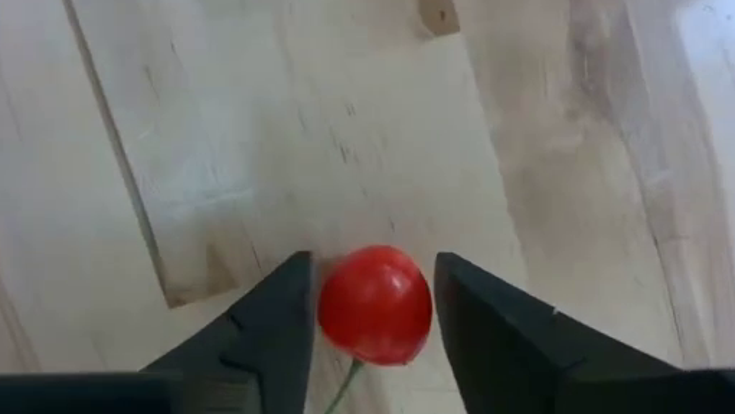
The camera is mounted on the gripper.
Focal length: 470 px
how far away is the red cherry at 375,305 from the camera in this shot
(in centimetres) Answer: The red cherry at 375,305 lies at roughly 10.3 cm from the camera.
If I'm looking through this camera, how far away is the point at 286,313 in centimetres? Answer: In camera coordinates, the point at 286,313 has a depth of 7.4 cm.
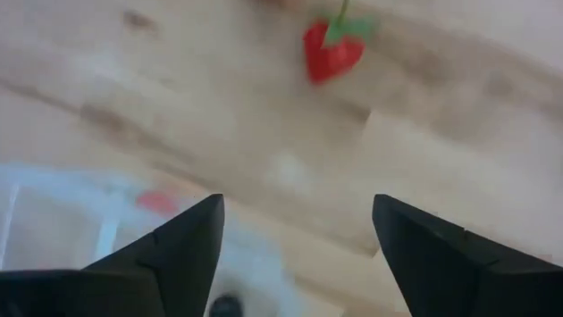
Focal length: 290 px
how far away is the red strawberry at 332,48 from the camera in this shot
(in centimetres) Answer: The red strawberry at 332,48 lies at roughly 14.1 cm from the camera.
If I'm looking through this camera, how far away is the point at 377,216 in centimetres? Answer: In camera coordinates, the point at 377,216 has a depth of 10.5 cm.
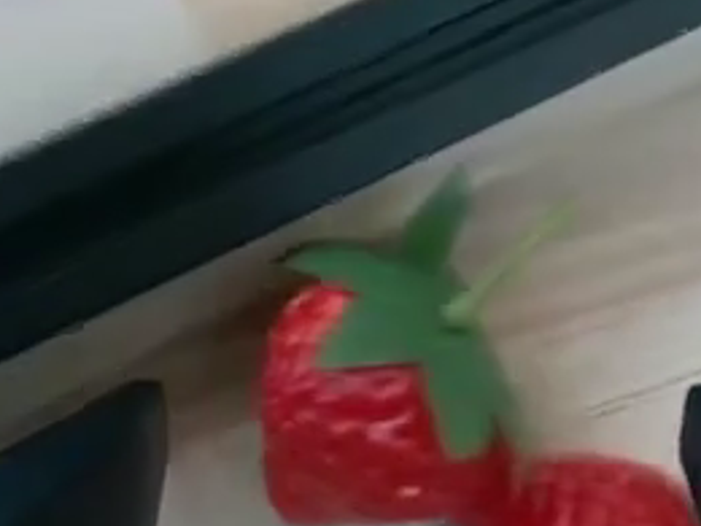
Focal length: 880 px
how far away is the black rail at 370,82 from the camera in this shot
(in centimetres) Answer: The black rail at 370,82 lies at roughly 10.0 cm from the camera.
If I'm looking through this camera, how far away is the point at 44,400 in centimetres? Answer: In camera coordinates, the point at 44,400 has a depth of 11.3 cm.
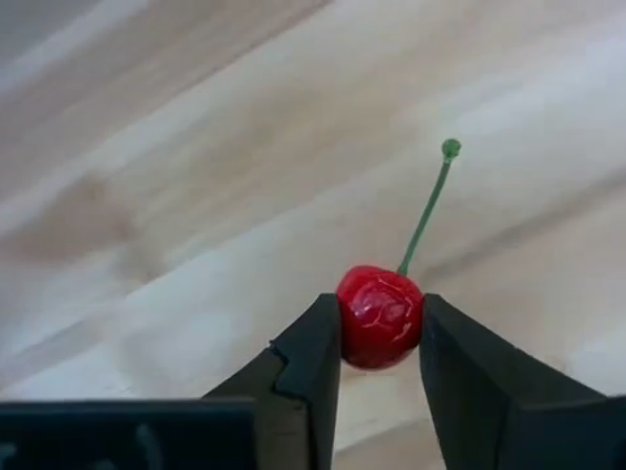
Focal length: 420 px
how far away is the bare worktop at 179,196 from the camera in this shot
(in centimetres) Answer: The bare worktop at 179,196 lies at roughly 13.1 cm from the camera.
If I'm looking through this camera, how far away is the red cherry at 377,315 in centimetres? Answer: In camera coordinates, the red cherry at 377,315 has a depth of 9.8 cm.
